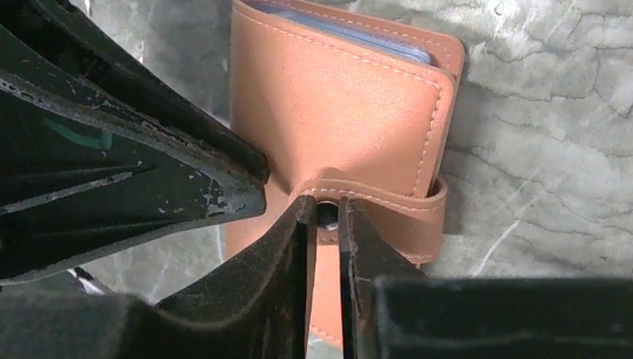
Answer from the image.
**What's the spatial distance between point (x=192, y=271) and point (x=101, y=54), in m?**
They're about 0.132 metres apart.

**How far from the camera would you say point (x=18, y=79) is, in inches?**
Maybe 4.7 inches.

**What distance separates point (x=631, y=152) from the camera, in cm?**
About 11.8 centimetres from the camera.

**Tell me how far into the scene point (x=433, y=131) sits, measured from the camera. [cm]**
13.1 centimetres.

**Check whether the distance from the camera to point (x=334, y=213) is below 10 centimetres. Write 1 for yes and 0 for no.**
0

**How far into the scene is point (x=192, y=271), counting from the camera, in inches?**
Maybe 10.0 inches.

